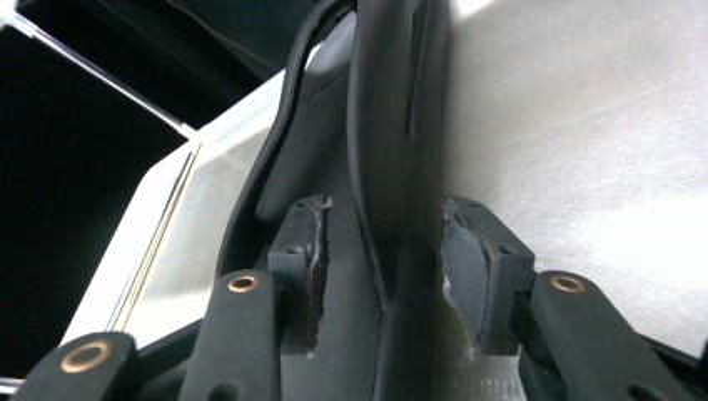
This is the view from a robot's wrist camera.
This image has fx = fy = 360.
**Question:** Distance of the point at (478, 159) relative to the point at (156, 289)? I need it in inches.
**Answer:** 11.2 inches

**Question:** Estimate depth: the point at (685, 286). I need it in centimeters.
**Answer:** 8.2 centimeters

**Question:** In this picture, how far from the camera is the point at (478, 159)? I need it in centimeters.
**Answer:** 13.8 centimeters

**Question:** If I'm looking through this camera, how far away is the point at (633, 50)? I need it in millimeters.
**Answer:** 115 millimeters

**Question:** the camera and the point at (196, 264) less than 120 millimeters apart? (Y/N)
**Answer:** N

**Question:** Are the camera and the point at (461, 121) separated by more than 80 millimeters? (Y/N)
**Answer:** Y

